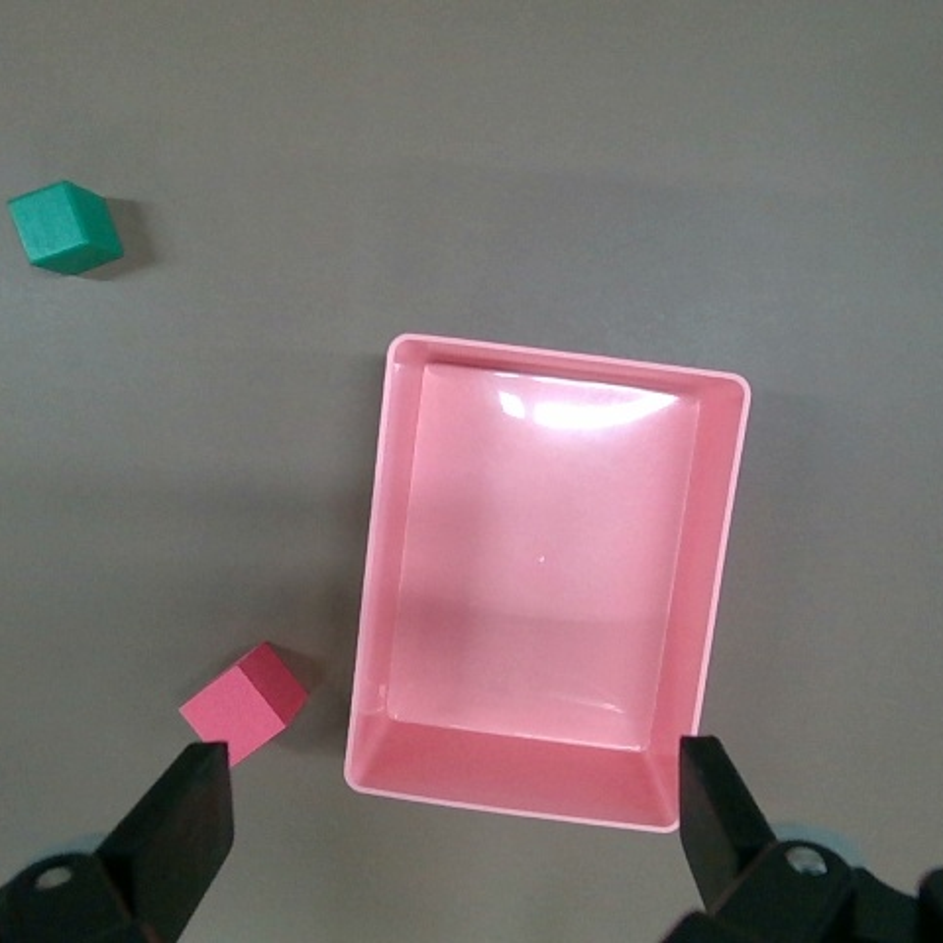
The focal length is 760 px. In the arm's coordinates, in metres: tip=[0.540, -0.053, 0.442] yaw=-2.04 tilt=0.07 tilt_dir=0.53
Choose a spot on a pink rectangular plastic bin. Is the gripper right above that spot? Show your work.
Pink rectangular plastic bin: at (554, 486)
Spot straight below the gripper: (517, 504)
Offset right in the picture ≈ 0.029 m
Offset up in the picture ≈ 0.015 m
Picture right, in the arm's axes = (cos(yaw), sin(yaw)) = (cos(-2.04), sin(-2.04)) = (-0.452, -0.892)
Picture up, in the arm's axes = (-sin(yaw), cos(yaw)) = (0.892, -0.452)
Move = offset right × picture right + offset up × picture up = 0.029 × (-0.452, -0.892) + 0.015 × (0.892, -0.452) = (0.000, -0.033) m
Goal = tip + move = (0.540, -0.053) + (0.000, -0.033) = (0.540, -0.086) m
Length of the move = √(0.000² + (-0.033)²) = 0.033 m
Lined up (within 0.02 m)? 0.033 ≥ 0.02, so no
